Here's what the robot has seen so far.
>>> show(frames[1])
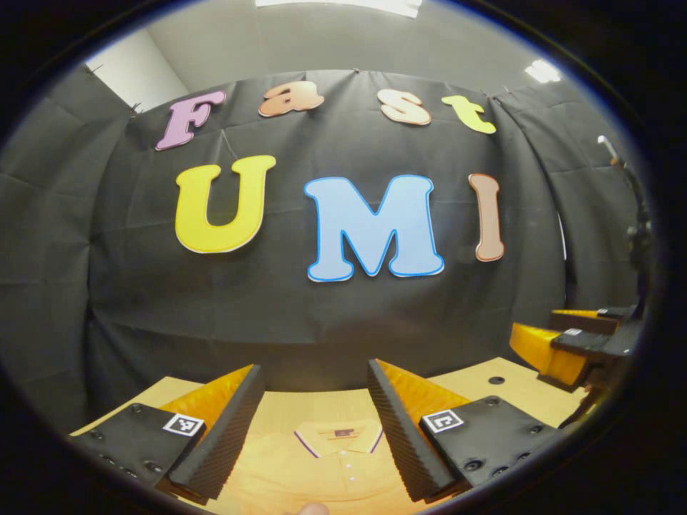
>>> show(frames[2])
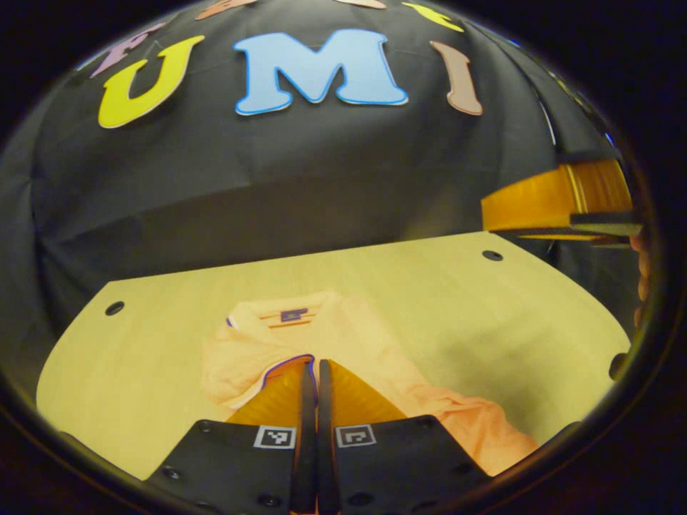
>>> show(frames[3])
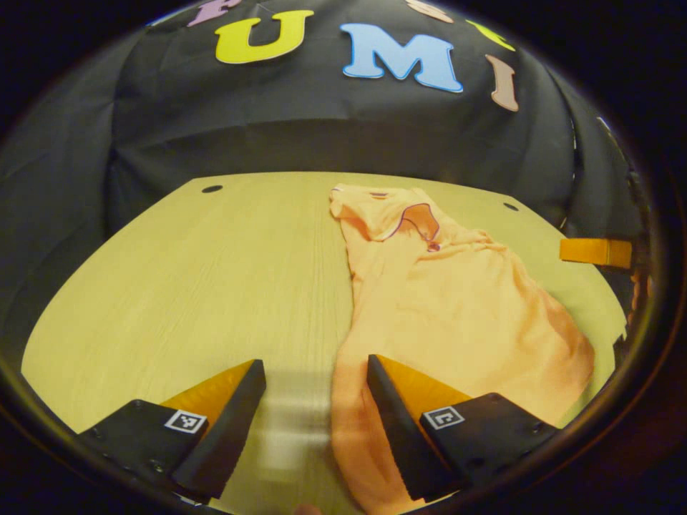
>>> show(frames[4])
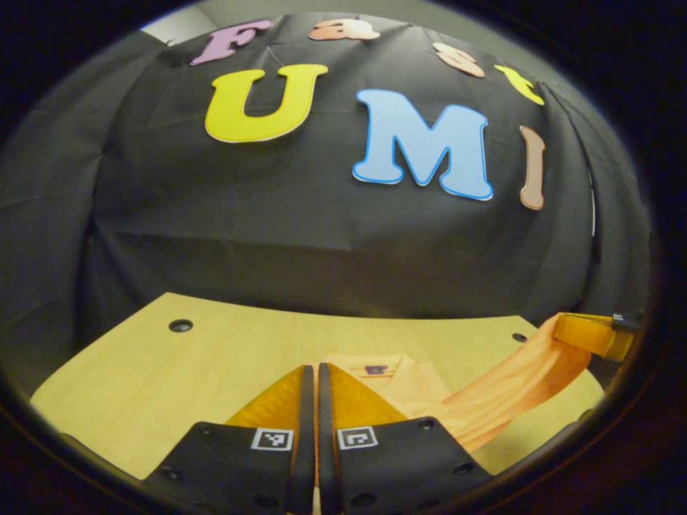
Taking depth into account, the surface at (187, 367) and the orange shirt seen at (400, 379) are 37.4 cm apart.
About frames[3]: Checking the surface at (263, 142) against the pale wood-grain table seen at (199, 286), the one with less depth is the pale wood-grain table seen at (199, 286).
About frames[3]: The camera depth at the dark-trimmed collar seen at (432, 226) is 30.6 cm.
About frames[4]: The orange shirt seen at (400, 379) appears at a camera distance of 33.7 cm.
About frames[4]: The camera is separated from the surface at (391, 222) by 54.3 cm.
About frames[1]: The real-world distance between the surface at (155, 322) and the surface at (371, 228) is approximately 74.9 cm.
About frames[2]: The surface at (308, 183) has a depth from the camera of 46.8 cm.
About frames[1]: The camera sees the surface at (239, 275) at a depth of 56.9 cm.
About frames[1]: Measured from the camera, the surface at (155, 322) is 52.3 cm away.
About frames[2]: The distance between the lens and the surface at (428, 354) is 25.6 cm.
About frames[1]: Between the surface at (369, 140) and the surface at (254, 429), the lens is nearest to the surface at (254, 429).
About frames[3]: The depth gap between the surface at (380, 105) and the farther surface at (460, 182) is 17.0 cm.
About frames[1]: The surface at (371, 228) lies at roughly 60.0 cm from the camera.
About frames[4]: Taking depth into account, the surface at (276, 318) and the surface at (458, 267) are 51.5 cm apart.
